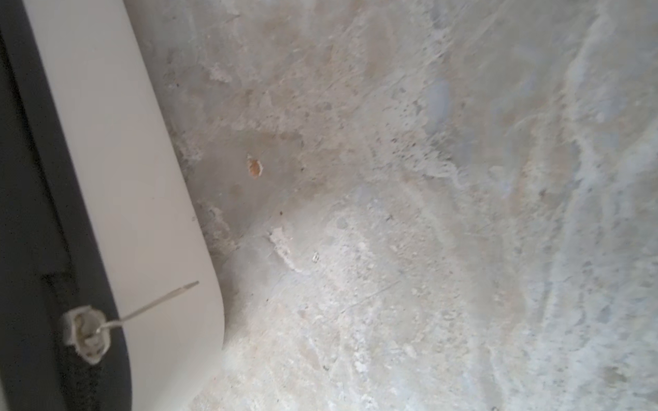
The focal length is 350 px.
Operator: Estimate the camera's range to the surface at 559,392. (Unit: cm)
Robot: around 14.5 cm
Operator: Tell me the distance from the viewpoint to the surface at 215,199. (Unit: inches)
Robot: around 7.4 in
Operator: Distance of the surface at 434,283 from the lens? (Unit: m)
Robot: around 0.158 m
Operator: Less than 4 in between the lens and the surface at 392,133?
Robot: no
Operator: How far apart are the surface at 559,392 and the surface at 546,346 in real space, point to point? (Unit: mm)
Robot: around 17 mm
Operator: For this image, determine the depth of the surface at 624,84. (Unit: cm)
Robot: around 14.7 cm
